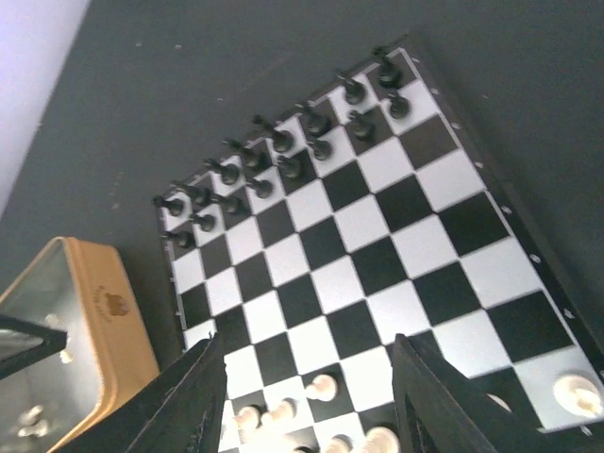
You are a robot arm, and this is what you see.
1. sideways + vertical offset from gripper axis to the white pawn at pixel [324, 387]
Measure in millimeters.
You'd move 12mm to the right and 123mm down.
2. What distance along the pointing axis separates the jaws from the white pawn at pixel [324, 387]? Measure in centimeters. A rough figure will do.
10cm along the approach axis.
